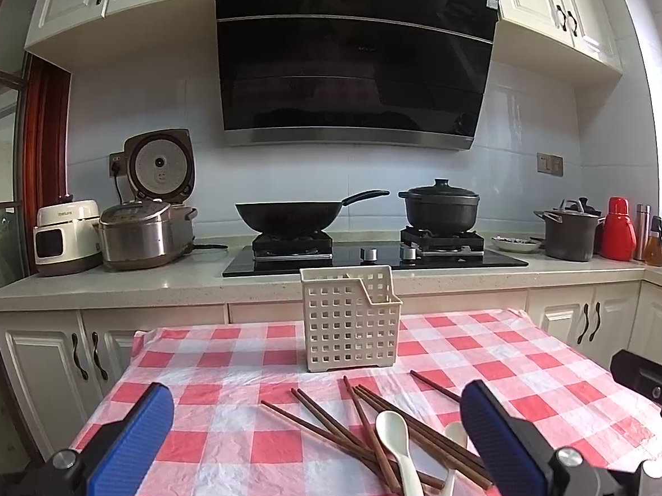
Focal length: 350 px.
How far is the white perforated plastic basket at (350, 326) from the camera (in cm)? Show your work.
Physical size ≈ 14.5 cm
Opposite edges: (303, 321), (400, 314)
Size in pixels = √((400 − 303)² + (321 − 314)²) = 97 px
Distance from the camera = focal length × physical size ÷ size in pixels = 350 × 14.5 ÷ 97 = 52.3 cm
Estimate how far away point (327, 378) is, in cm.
50.7
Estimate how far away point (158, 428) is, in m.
0.097
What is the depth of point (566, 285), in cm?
78.1
